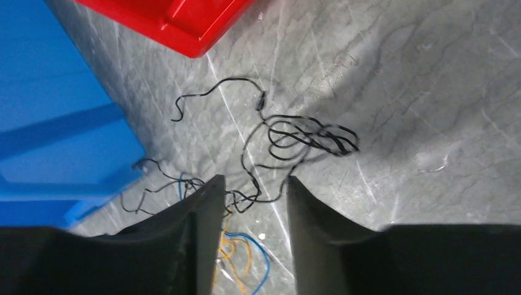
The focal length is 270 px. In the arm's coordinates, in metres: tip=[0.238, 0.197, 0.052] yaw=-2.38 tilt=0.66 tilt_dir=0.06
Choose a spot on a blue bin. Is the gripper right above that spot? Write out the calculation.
Blue bin: at (71, 149)
Where the gripper would land: (289, 149)
Gap right in the image ≈ -0.162 m
Gap up in the image ≈ -0.012 m
Image right, in the arm's axes = (cos(yaw), sin(yaw)) = (cos(-2.38), sin(-2.38)) = (-0.724, -0.690)
Image up, in the arm's axes = (-sin(yaw), cos(yaw)) = (0.690, -0.724)
Move = gap right × image right + gap up × image up = -0.162 × (-0.724, -0.690) + (-0.012) × (0.690, -0.724) = (0.109, 0.120) m
New position = tip + move = (0.238, 0.197) + (0.109, 0.120) = (0.347, 0.317) m
Length of the move = √(0.109² + 0.120²) = 0.162 m
Lined up (within 0.02 m)? 0.162 ≥ 0.02, so no
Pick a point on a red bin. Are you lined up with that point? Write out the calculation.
Red bin: at (185, 24)
Where the gripper would land: (289, 149)
Gap right in the image ≈ -0.039 m
Gap up in the image ≈ 0.079 m
Image right, in the arm's axes = (cos(yaw), sin(yaw)) = (cos(-2.38), sin(-2.38)) = (-0.724, -0.690)
Image up, in the arm's axes = (-sin(yaw), cos(yaw)) = (0.690, -0.724)
Move = gap right × image right + gap up × image up = -0.039 × (-0.724, -0.690) + 0.079 × (0.690, -0.724) = (0.083, -0.030) m
New position = tip + move = (0.238, 0.197) + (0.083, -0.030) = (0.321, 0.167) m
Length of the move = √(0.083² + (-0.030)²) = 0.088 m
Lined up (within 0.02 m)? 0.088 ≥ 0.02, so no
